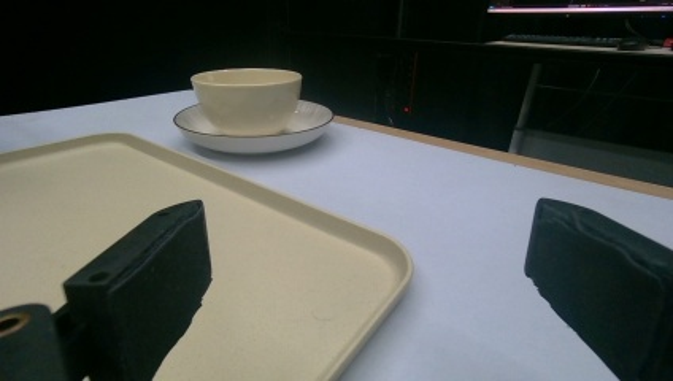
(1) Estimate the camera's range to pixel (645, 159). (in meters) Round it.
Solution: 1.30 meters
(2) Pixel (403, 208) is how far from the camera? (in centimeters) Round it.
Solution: 27 centimeters
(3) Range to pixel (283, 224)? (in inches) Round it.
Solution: 9 inches
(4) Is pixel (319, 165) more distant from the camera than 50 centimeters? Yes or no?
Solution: No
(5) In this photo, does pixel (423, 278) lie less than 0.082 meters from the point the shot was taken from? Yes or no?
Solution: No
